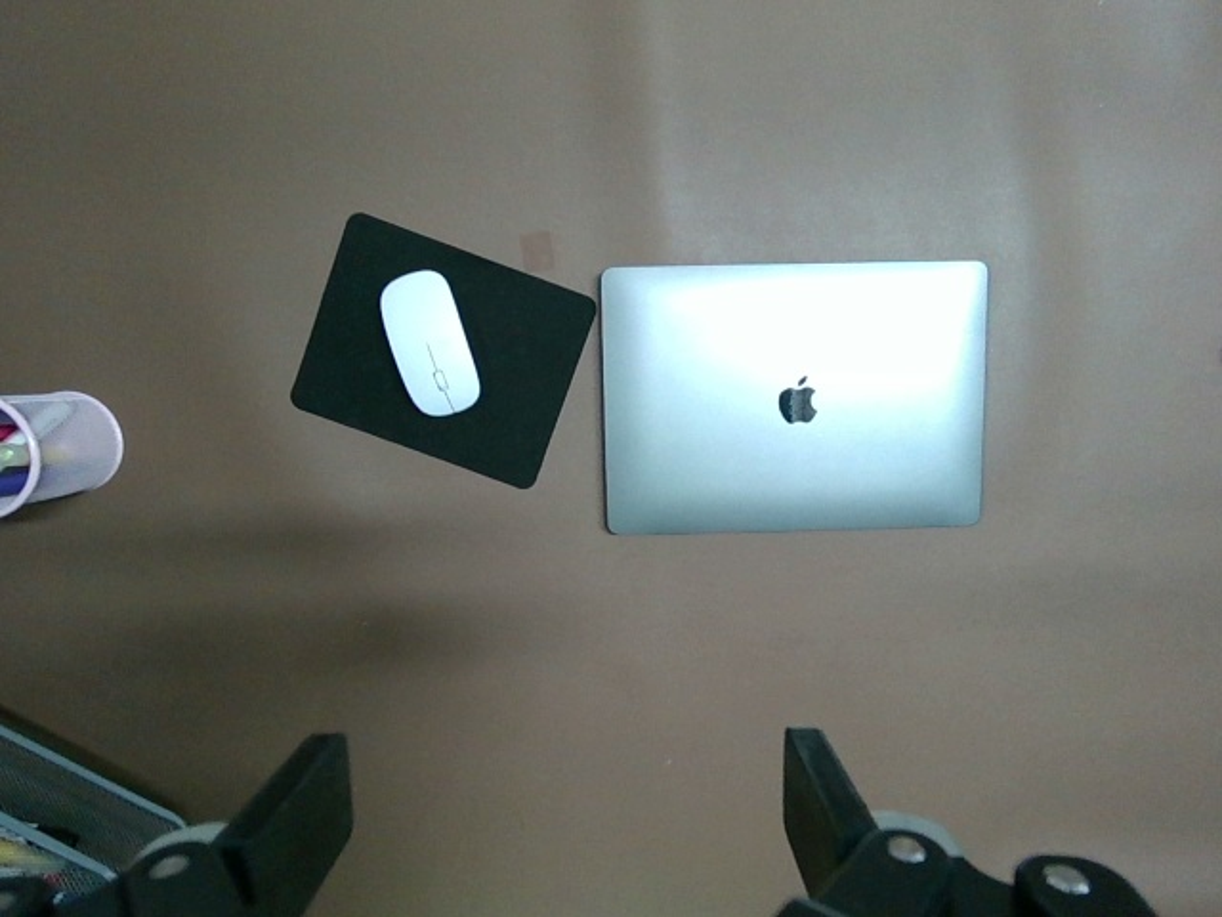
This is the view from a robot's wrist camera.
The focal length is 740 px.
Were the silver laptop and the white mouse placed side by side, the wider one would be the silver laptop.
If the robot picked up the silver laptop, it would carry it to the white mouse by moving it to the left in the frame.
